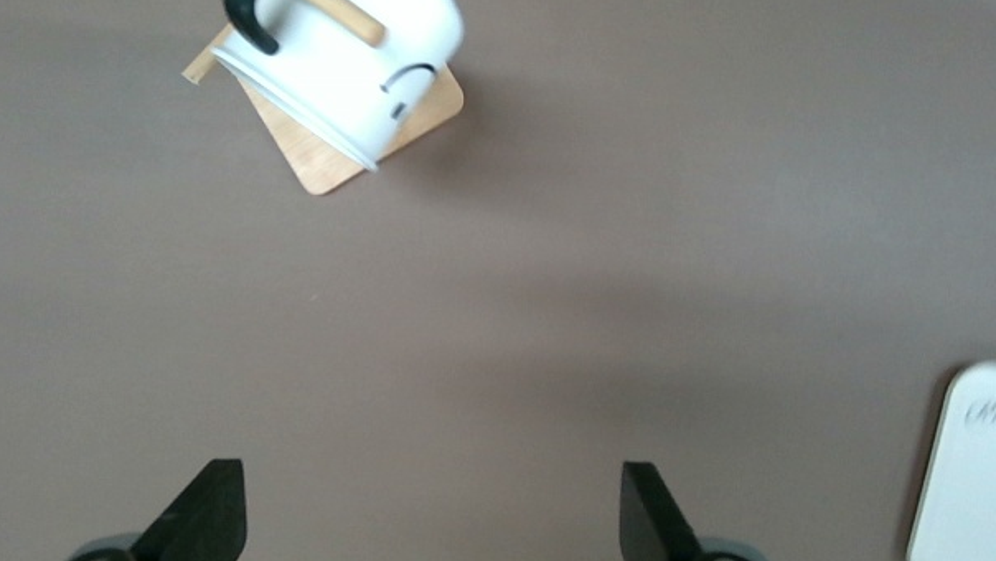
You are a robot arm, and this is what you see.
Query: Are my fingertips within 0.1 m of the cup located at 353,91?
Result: No.
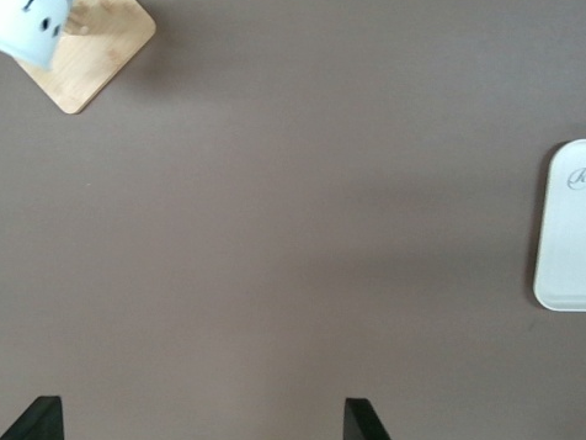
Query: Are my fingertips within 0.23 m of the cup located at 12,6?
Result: No.
